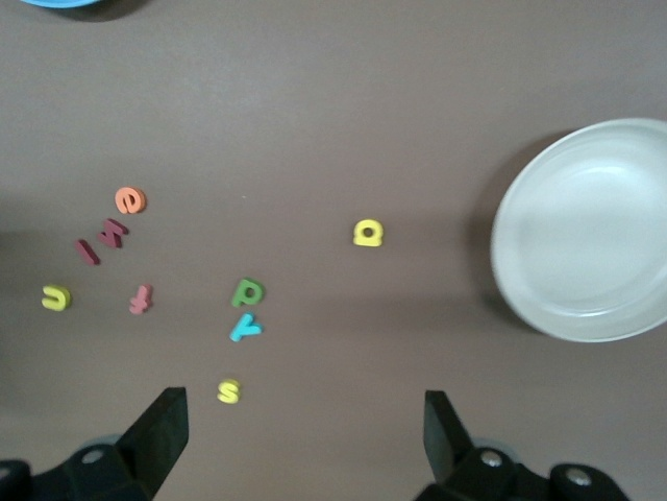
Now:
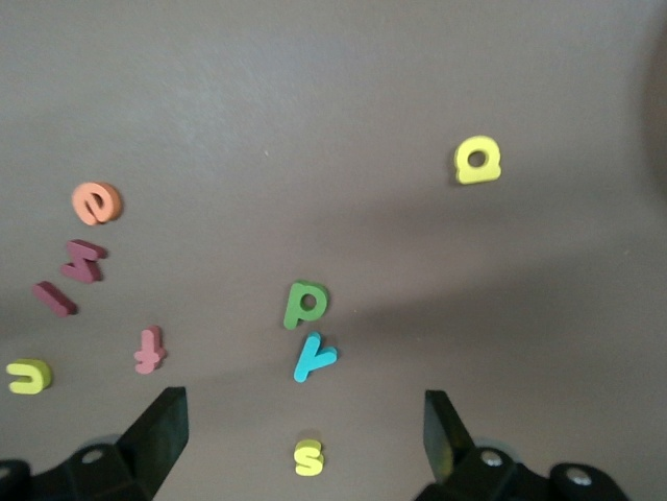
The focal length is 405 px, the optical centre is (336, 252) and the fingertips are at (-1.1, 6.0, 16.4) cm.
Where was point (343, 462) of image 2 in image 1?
[252, 399]
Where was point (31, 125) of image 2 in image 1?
[100, 142]
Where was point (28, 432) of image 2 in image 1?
[46, 334]
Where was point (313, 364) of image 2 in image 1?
[245, 331]
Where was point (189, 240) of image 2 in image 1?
[183, 236]
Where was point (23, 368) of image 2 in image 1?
[54, 292]
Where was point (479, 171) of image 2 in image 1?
[368, 240]
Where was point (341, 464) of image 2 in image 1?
[250, 400]
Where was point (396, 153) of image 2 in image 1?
[321, 216]
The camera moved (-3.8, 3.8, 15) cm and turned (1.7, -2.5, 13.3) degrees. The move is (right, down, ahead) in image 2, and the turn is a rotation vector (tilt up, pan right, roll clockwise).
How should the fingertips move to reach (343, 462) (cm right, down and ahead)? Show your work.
In image 1: (252, 399)
Lens distortion: small
Corrected for the turn = (252, 399) rotated by (-1.7, 2.5, -13.3) degrees = (307, 425)
Disparity in y = 425 - 462 = -37 px
Pixels from centre = 425 - 252 = 173 px
Depth = (focal length · move down - pixels from centre · move ahead) / disparity = (405 · 3.8 - 173 · 15) / (-37) = (1539 - 2595) / (-37) = -1056 / (-37) = 28.5 cm
Right of the camera ≈ 0.5 cm
Down from the camera ≈ 14.9 cm
Offset = (right, down, depth) - fingertips = (0.5, 14.9, 28.5) - (-1.1, 6.0, 16.4) = (1.6, 8.9, 12.1) cm
Would the fingertips close on that exact spot? no
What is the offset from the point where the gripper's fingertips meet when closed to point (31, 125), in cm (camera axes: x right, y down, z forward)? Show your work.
In image 1: (100, 142)
Lens distortion: small
Corrected for the turn = (100, 142) rotated by (-1.7, 2.5, -13.3) degrees = (107, 211)
Disparity in y = 211 - 125 = 86 px
Pixels from centre = 211 - 252 = -41 px
Depth = (focal length · move down - pixels from centre · move ahead) / disparity = (405 · 3.8 - (-41) · 15) / 86 = (1539 - (-615)) / 86 = 2154 / 86 = 25.0 cm
Right of the camera ≈ -19.0 cm
Down from the camera ≈ -7.9 cm
Offset = (right, down, depth) - fingertips = (-19.0, -7.9, 25.0) - (-1.1, 6.0, 16.4) = (-17.9, -13.9, 8.6) cm
Would the fingertips close on that exact spot? no
